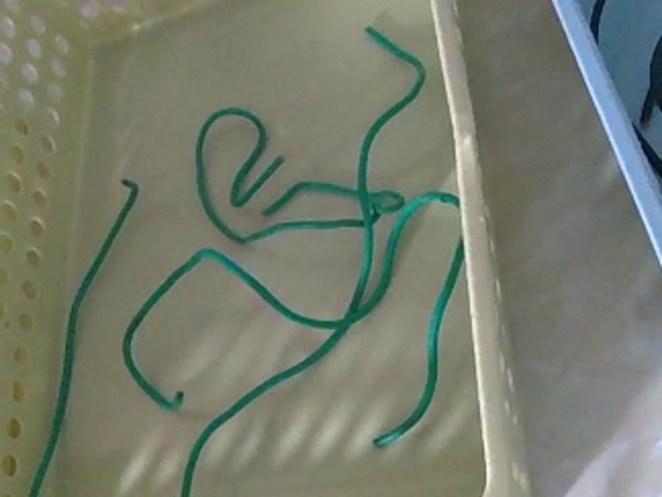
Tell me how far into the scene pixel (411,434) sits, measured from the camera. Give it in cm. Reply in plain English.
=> Seen from the camera, pixel (411,434) lies at a depth of 26.5 centimetres.
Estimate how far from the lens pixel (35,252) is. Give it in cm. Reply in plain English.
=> Pixel (35,252) is at a depth of 34.8 centimetres.
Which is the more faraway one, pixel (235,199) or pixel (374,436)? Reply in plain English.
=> When pixel (235,199) and pixel (374,436) are compared by camera distance, the farther is pixel (235,199).
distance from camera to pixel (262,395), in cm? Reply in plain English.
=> By my estimate, pixel (262,395) is 29.4 centimetres from the camera.
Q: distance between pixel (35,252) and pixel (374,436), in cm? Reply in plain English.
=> The segment joining pixel (35,252) and pixel (374,436) has a length of 17.4 centimetres.
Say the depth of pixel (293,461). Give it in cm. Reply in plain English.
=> The z-distance from the camera to pixel (293,461) is 27.8 centimetres.
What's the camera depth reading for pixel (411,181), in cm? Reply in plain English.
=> Along the camera's viewing axis, pixel (411,181) is 30.7 centimetres out.
